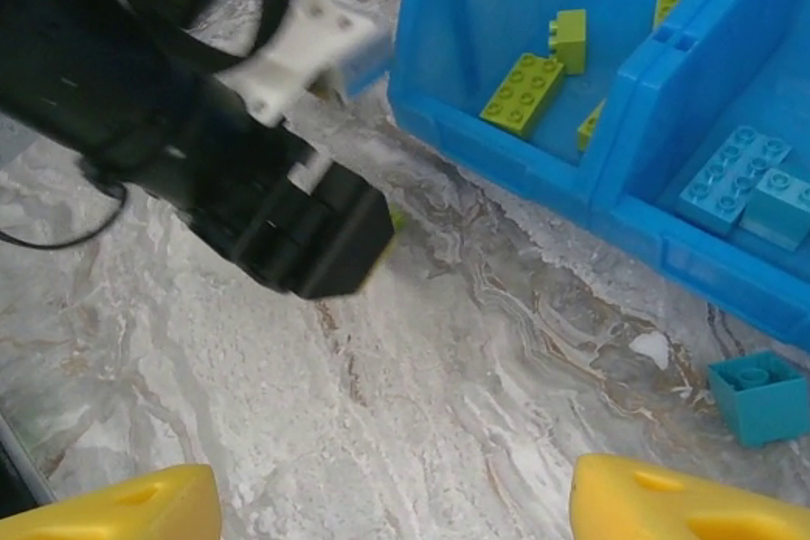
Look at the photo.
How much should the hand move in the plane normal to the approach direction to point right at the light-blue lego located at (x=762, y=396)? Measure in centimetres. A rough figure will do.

Go 17 cm to the right and 10 cm down.

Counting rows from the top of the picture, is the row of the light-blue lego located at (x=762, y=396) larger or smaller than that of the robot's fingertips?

The row number is smaller for the light-blue lego located at (x=762, y=396).

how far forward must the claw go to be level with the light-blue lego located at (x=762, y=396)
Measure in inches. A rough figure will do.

It's 6 in.

